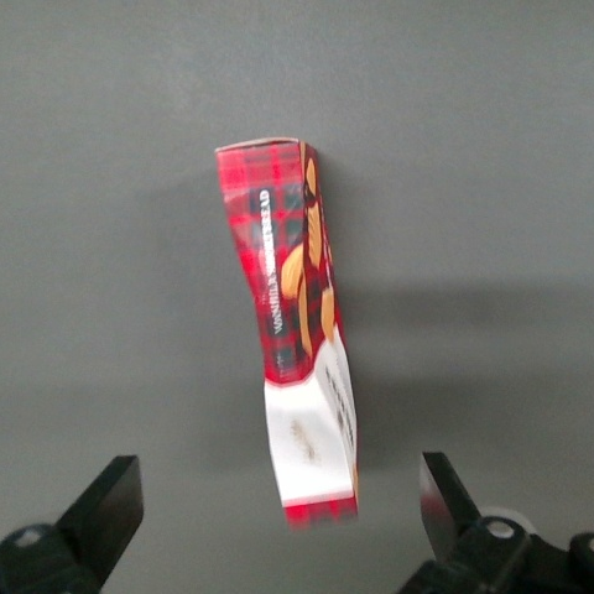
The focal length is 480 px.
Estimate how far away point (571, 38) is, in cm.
30.0
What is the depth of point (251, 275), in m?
0.231
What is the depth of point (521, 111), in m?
0.311
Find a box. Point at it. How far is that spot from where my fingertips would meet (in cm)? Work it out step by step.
Where the fingertips would meet: pixel (277, 457), depth: about 16.3 cm
Box: pixel (297, 311), depth: about 24.1 cm
Forward = object depth - fingertip depth = 24.1 - 16.3 = 7.8 cm
Right of the fingertips: about 0.5 cm
Down from the fingertips: about -4.9 cm
Straight-line distance = sqrt(forward^2 + right^2 + down^2) = sqrt(7.8^2 + 0.5^2 + (-4.9)^2) = 9.2 cm
